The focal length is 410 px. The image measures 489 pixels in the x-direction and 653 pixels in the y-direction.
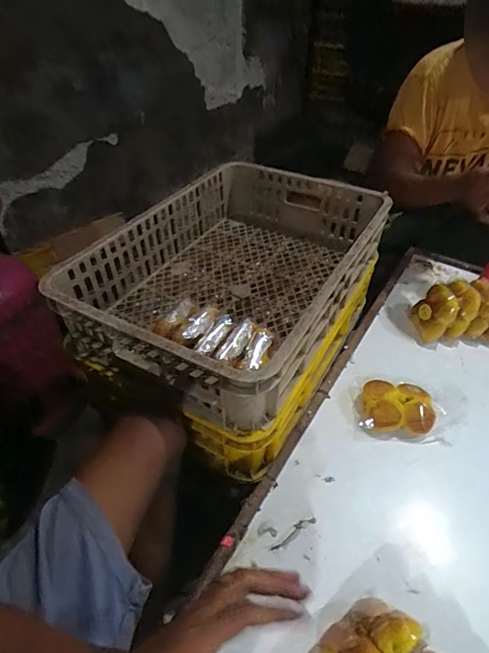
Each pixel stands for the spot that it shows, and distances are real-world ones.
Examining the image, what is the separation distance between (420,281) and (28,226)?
1129 mm

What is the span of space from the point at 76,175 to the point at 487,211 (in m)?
1.22

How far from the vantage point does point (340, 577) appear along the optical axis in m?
0.57

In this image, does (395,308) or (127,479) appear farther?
(395,308)

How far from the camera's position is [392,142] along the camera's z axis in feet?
3.50

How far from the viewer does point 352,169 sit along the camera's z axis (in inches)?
85.47

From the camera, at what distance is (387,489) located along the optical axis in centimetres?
65.8

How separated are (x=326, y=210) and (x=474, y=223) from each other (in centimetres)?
47.5

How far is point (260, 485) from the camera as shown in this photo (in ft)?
2.17

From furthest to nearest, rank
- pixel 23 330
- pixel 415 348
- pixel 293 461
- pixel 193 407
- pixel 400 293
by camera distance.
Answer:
pixel 400 293, pixel 415 348, pixel 23 330, pixel 293 461, pixel 193 407

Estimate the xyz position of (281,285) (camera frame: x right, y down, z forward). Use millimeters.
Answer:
(79, -87, 873)

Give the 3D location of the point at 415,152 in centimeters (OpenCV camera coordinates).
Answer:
(44.2, -44.9, 105.9)

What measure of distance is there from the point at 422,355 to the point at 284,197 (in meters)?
0.47

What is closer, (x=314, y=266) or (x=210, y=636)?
(x=210, y=636)

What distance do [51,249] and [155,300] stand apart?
1.667ft

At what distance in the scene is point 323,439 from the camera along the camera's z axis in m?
0.73

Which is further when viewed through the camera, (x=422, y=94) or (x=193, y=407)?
(x=422, y=94)

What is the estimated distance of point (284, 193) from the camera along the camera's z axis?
3.142 feet

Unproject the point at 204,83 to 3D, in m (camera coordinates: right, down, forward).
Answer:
(-0.164, -0.988, 1.669)

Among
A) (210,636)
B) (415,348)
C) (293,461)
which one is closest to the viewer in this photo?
(210,636)

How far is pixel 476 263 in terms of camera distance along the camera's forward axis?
1.22 m

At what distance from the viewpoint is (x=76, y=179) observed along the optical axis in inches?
52.95

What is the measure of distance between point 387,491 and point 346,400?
0.609ft
